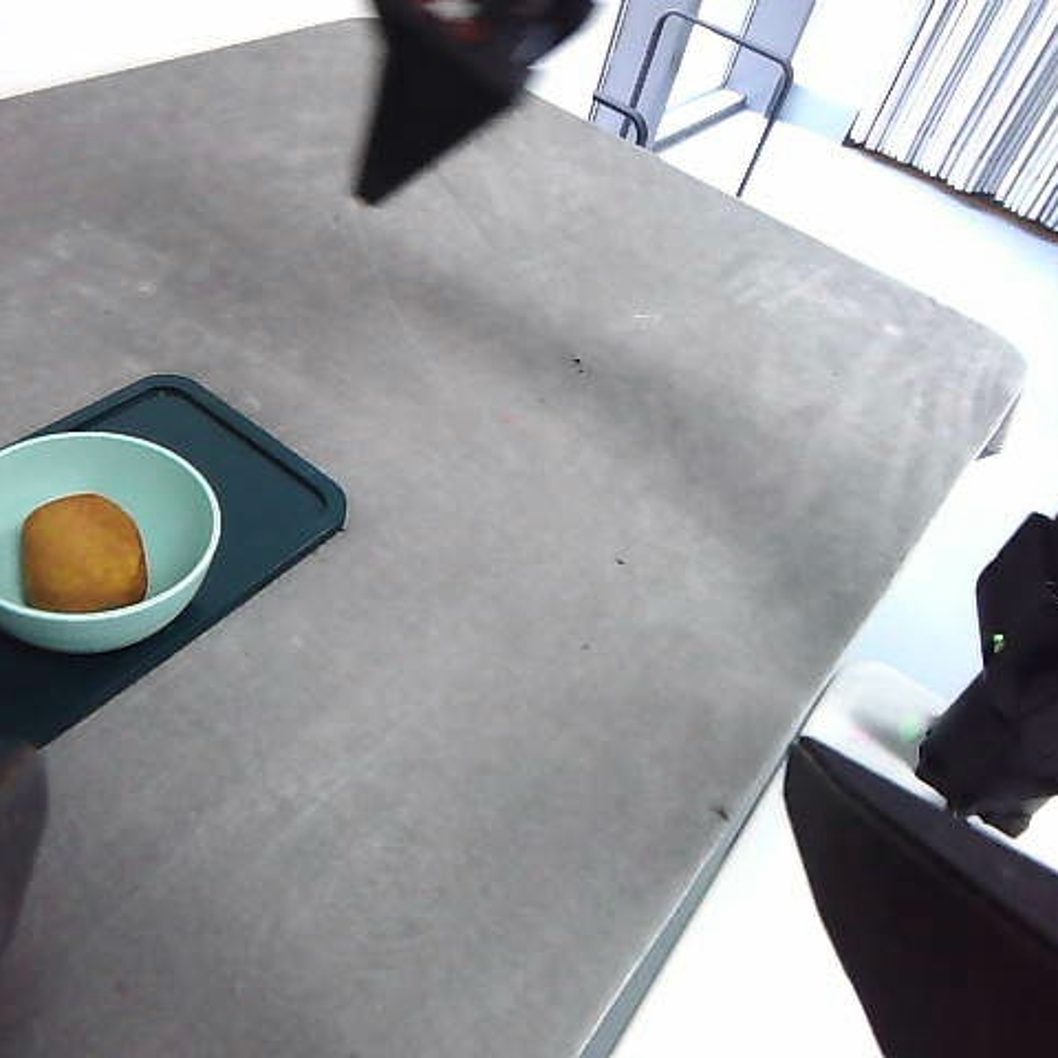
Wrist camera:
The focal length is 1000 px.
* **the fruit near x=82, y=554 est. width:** 56 mm
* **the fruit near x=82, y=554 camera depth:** 462 mm
